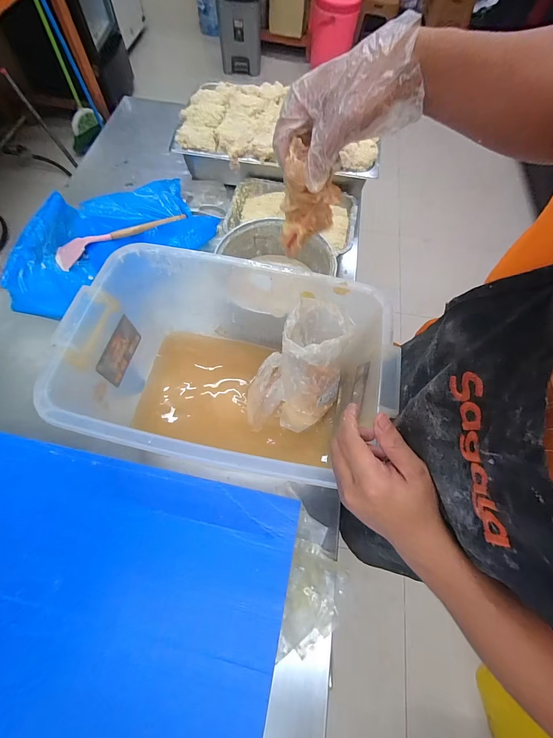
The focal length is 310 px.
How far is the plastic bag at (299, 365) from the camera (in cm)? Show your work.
Edge pixels: (327, 302), (256, 428)
Actual size ≈ 23.1 cm
Apparent size = √((327 − 256)² + (428 − 302)²) = 145 px
Depth = focal length × actual size / apparent size = 310 × 23.1 / 145 = 49.4 cm
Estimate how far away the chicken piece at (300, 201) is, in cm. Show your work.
Edge pixels: (296, 136), (296, 253)
Actual size ≈ 13.9 cm
Apparent size = 253 − 136 = 117 px
Depth = focal length × actual size / apparent size = 310 × 13.9 / 117 = 36.8 cm
